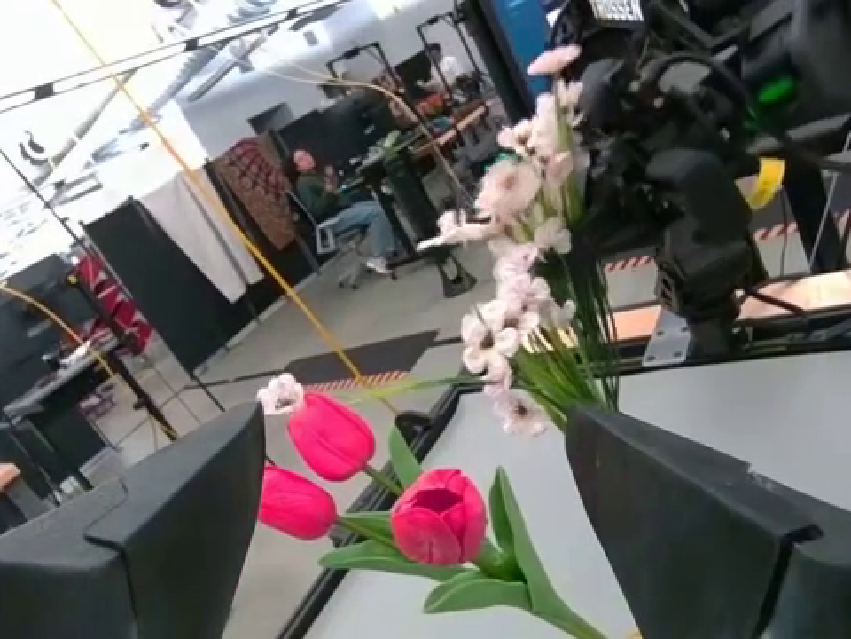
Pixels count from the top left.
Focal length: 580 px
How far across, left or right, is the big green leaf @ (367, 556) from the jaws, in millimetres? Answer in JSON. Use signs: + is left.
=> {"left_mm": 16}
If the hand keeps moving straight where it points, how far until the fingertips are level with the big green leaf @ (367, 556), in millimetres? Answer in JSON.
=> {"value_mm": 142}
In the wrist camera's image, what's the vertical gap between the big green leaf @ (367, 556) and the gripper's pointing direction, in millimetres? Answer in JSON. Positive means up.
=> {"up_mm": -158}
